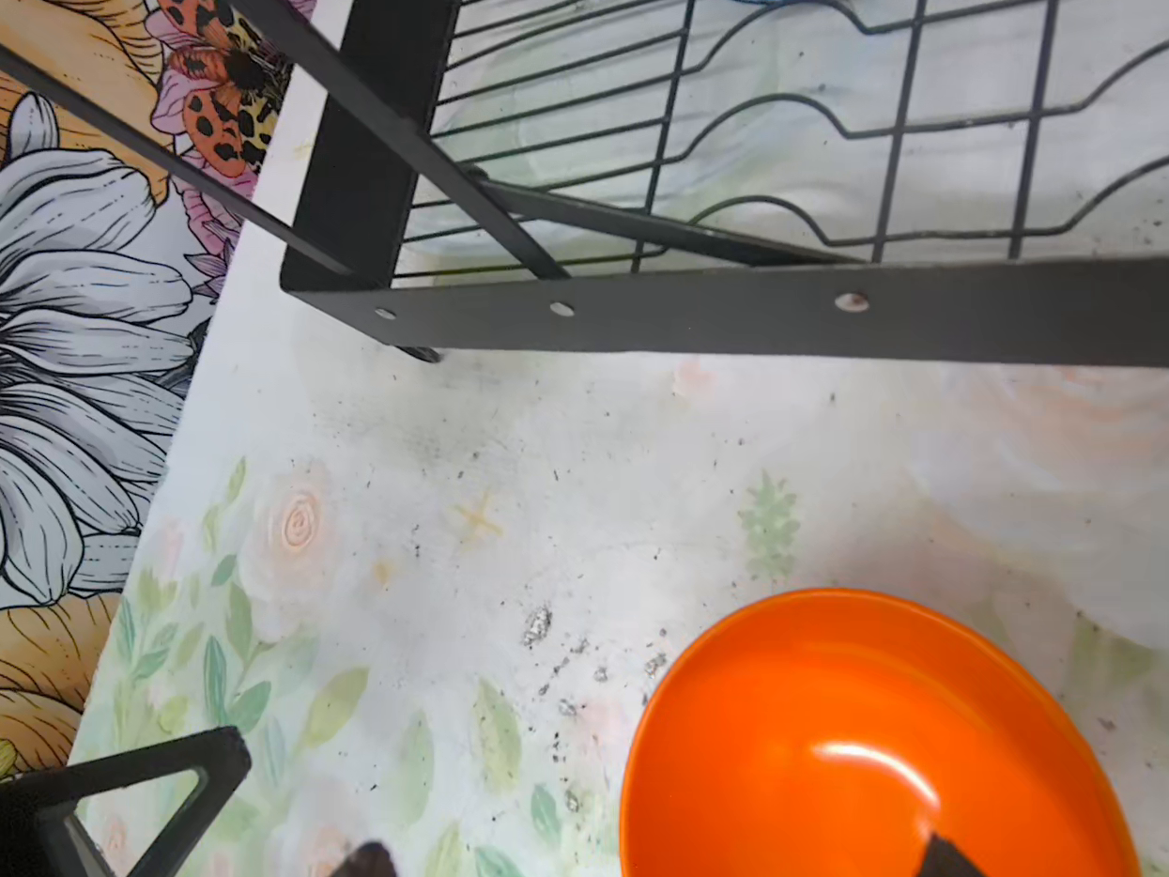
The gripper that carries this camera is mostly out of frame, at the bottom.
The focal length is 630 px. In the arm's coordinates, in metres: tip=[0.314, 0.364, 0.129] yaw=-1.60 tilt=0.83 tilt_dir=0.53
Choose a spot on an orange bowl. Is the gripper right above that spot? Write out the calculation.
Orange bowl: at (871, 799)
Going straight down, the gripper lands at: (842, 765)
Error right in the picture ≈ 0.007 m
Error up in the picture ≈ -0.008 m
Picture right, in the arm's axes = (cos(yaw), sin(yaw)) = (cos(-1.60), sin(-1.60)) = (-0.029, -1.000)
Picture up, in the arm's axes = (-sin(yaw), cos(yaw)) = (1.000, -0.029)
Move = error right * picture right + error up * picture up = 0.007 * (-0.029, -1.000) + (-0.008) * (1.000, -0.029) = (-0.008, -0.007) m
Goal = tip + move = (0.314, 0.364) + (-0.008, -0.007) = (0.306, 0.357) m
Length of the move = sqrt((-0.008)^2 + (-0.007)^2) = 0.011 m
Lined up (within 0.02 m)? 0.011 < 0.02, so yes
